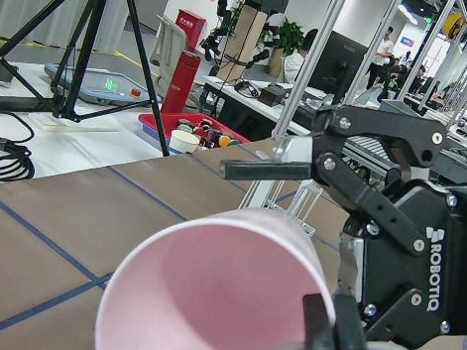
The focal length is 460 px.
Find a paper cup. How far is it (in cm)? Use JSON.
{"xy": [209, 293], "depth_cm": 21.3}
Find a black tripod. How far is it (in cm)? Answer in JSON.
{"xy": [61, 103], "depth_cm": 113.7}
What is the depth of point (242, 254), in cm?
22.1
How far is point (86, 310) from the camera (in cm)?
53.6
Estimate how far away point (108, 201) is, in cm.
76.3
